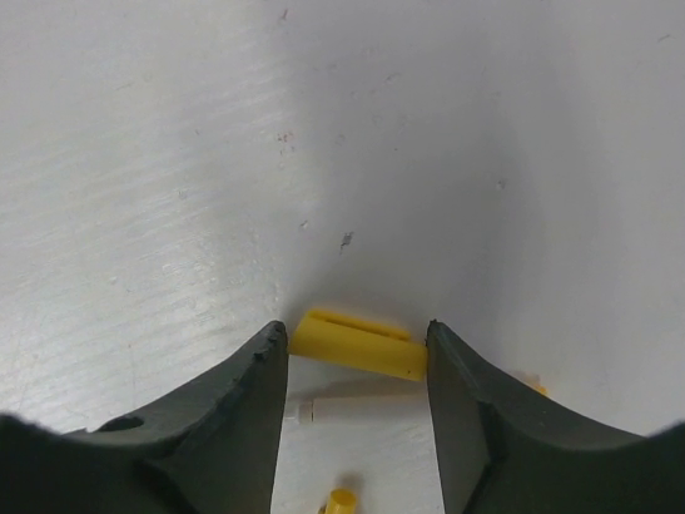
Question: What distance separates pixel x=435, y=54 from the camera?
Answer: 13.5 centimetres.

Question: Give me the depth of pixel x=547, y=262.
Answer: It's roughly 14.2 centimetres from the lens.

Question: how far is pixel x=3, y=54 from pixel x=678, y=394 in real life
Answer: It comes to 22.5 centimetres.

Question: dist pixel x=435, y=54 to pixel x=59, y=60?
Answer: approx 10.5 centimetres

Question: Range to pixel x=85, y=144?
Answer: I'd say 14.5 centimetres.

Question: the depth at pixel x=678, y=394?
Answer: I'd estimate 14.7 centimetres.

Question: Depth reading at pixel x=3, y=54?
Answer: I'd estimate 14.2 centimetres.

Question: What's the depth of pixel x=390, y=312 in this frame?
Answer: Maybe 14.7 centimetres.

